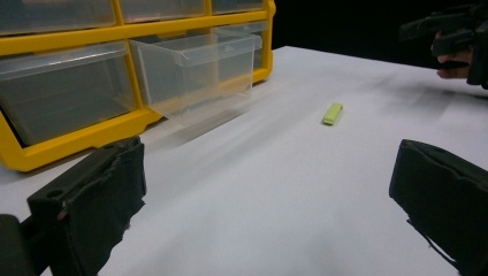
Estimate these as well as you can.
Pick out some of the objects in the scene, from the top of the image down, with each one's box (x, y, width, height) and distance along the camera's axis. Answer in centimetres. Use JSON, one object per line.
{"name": "yellow drawer organizer", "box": [0, 0, 276, 171], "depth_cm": 22.0}
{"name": "green clip", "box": [322, 102, 21, 23], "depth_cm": 34.1}

